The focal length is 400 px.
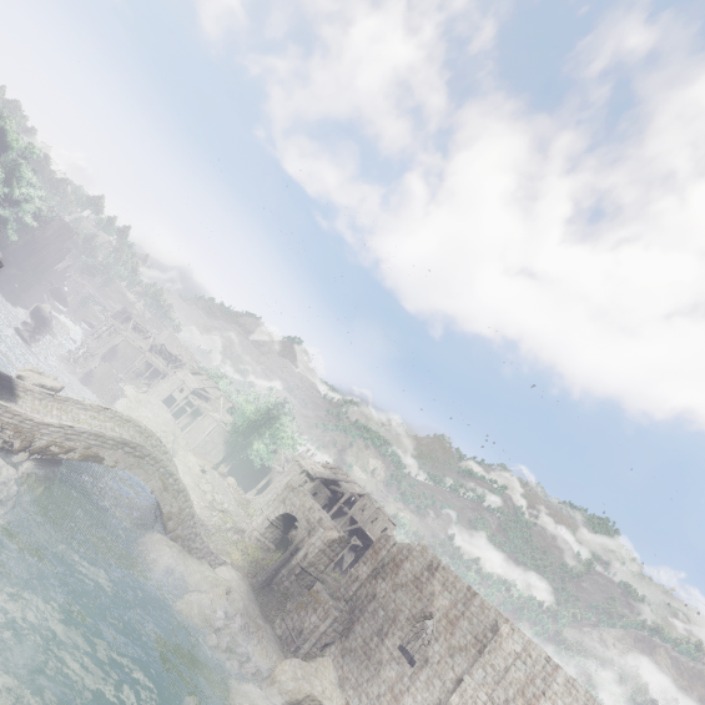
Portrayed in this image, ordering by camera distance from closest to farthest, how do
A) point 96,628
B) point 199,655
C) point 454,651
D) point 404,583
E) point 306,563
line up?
point 96,628 → point 199,655 → point 454,651 → point 404,583 → point 306,563

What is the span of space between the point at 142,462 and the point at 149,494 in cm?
1201

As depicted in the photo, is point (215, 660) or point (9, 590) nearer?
point (9, 590)

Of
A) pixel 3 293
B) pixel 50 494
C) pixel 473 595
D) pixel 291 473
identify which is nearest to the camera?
pixel 50 494

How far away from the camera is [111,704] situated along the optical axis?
1331 cm

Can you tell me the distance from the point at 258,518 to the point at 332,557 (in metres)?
7.48

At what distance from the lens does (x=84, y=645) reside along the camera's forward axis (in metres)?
14.5

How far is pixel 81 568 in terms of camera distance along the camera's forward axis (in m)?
17.8

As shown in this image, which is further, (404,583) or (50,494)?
(404,583)

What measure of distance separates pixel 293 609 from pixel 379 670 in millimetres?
6319

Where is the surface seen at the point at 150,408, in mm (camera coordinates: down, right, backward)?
(7574, -26900, -51470)

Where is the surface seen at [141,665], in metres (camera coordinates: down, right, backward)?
(13.04, -8.79, -15.81)

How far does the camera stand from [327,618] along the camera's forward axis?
24.7 meters

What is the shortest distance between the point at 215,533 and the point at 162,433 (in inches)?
569

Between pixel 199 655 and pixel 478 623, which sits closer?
pixel 199 655

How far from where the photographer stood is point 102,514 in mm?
23118

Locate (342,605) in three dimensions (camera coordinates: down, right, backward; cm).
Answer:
(1733, -76, -2669)

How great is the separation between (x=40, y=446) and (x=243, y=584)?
15.9 metres

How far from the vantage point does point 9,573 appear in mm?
14008

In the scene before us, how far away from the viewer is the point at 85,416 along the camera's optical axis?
73.9 ft

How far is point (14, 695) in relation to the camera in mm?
10961

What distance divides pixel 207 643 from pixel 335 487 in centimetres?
2610

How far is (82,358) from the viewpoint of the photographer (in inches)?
2419
